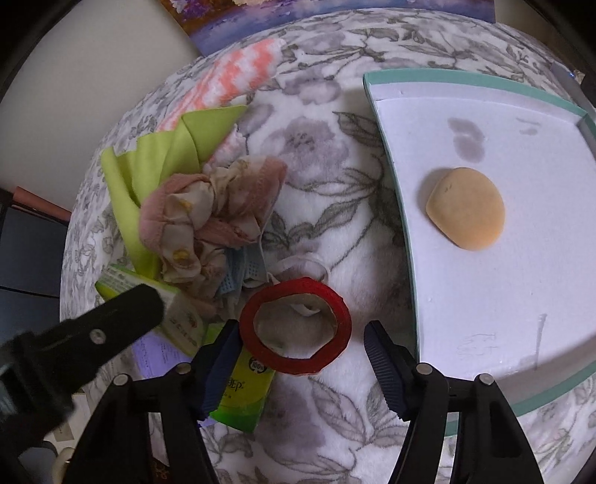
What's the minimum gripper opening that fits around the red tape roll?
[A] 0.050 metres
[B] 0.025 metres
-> [A] 0.050 metres
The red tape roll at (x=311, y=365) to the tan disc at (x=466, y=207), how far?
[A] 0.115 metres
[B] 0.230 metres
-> [A] 0.115 metres
